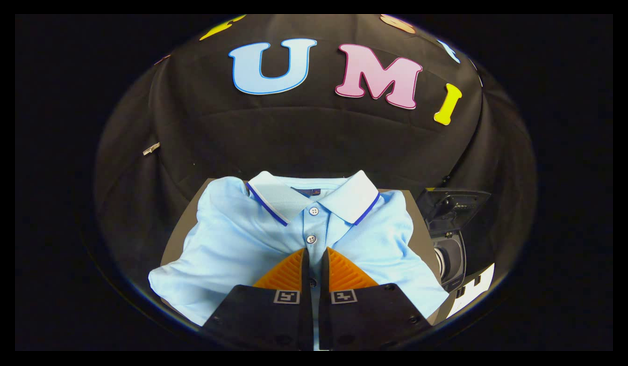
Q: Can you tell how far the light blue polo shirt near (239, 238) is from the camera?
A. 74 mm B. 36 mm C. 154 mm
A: C. 154 mm
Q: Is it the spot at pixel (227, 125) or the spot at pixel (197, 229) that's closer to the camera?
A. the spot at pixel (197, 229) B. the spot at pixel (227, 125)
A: A. the spot at pixel (197, 229)
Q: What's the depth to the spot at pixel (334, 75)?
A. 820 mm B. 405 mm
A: B. 405 mm
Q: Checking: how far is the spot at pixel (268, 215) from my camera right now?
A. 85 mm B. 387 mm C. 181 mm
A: C. 181 mm
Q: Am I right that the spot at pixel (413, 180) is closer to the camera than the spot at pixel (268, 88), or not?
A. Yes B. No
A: B. No
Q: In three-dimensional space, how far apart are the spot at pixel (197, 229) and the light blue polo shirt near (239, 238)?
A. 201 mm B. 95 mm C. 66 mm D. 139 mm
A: C. 66 mm
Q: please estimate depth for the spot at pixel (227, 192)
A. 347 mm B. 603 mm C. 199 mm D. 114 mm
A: C. 199 mm
